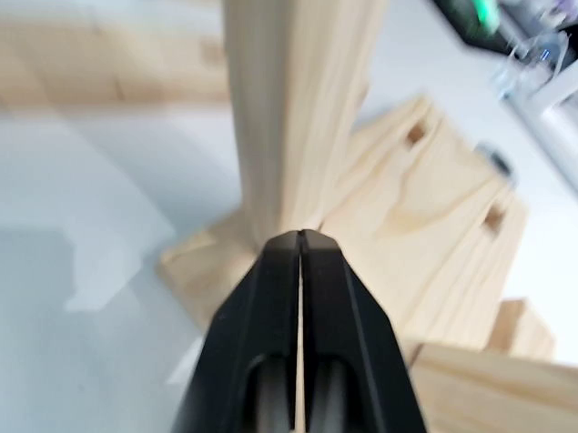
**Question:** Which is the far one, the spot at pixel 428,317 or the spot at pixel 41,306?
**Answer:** The spot at pixel 428,317

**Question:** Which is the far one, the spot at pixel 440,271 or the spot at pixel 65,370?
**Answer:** The spot at pixel 440,271

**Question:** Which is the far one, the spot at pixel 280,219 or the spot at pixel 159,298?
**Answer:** The spot at pixel 159,298

